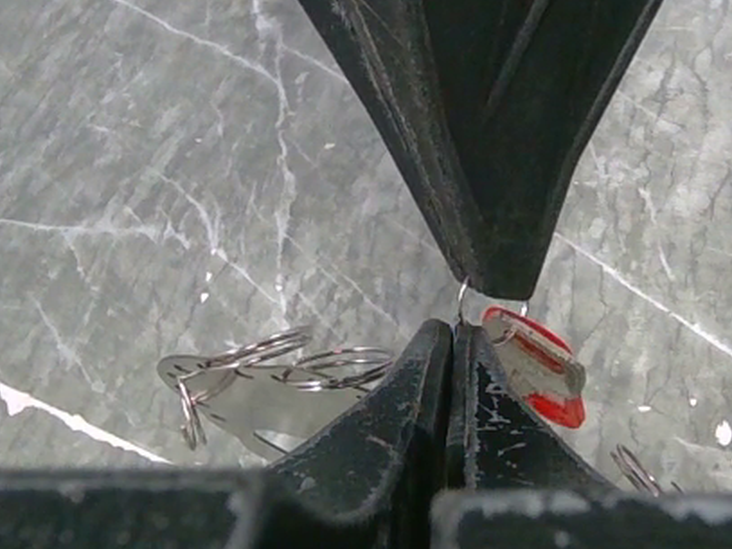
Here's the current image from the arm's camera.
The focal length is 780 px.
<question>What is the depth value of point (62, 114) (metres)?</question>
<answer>0.466 m</answer>
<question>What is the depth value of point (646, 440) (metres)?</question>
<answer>0.266 m</answer>
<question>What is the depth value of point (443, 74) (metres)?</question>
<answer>0.124 m</answer>
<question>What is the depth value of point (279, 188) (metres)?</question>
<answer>0.384 m</answer>
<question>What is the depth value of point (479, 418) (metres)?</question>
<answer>0.096 m</answer>
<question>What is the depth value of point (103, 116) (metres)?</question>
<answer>0.454 m</answer>
